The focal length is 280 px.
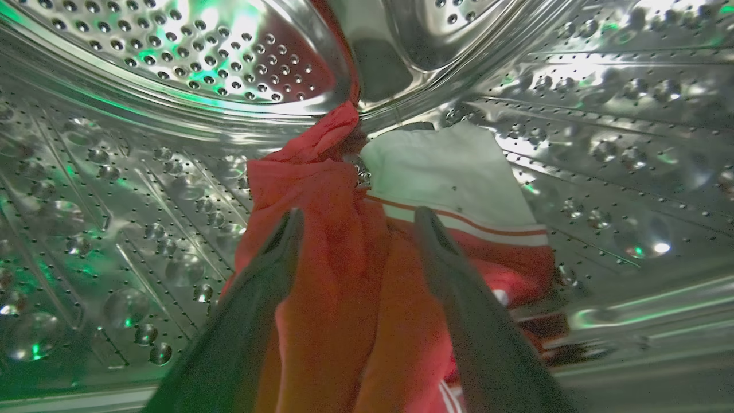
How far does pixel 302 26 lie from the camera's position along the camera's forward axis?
0.267 meters

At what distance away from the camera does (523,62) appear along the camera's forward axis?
0.282m

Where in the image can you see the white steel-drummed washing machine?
(172, 57)

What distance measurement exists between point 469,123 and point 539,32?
0.107 meters

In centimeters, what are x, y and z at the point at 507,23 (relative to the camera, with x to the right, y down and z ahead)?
(14.6, -17.9, 28.1)

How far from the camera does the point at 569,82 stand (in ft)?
0.815

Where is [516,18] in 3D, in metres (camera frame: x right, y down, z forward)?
(0.152, -0.181, 0.275)

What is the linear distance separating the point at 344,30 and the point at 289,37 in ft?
0.174

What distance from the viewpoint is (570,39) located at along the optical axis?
251 mm

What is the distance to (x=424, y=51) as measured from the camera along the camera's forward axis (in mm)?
308

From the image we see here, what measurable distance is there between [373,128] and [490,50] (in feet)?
0.497

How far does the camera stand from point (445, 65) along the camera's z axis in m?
0.322

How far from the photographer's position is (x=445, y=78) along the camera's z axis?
0.329 meters

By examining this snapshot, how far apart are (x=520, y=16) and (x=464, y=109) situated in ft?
0.332

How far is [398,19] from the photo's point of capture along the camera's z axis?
27.1 centimetres
